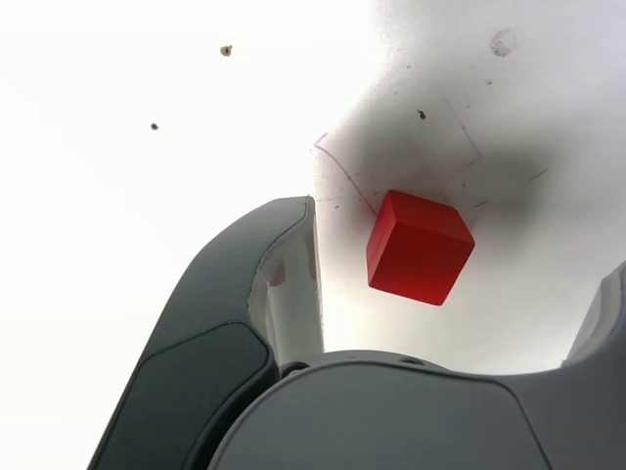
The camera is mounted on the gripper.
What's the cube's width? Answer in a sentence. Measured across, the cube comes to 0.051 meters.
